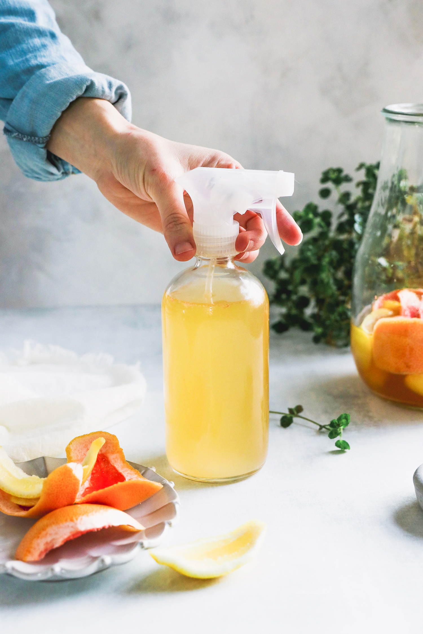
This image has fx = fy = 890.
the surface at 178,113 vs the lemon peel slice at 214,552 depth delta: 50.7 centimeters.
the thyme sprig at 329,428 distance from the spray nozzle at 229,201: 26.9 centimeters.
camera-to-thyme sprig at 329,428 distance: 86.2 centimeters.
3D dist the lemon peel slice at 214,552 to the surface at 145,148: 37.1 centimeters.
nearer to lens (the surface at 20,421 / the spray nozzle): The spray nozzle.
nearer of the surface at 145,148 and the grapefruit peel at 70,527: The grapefruit peel at 70,527.
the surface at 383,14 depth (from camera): 114.8 centimeters.
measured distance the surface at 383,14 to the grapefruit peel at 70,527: 80.5 centimeters.
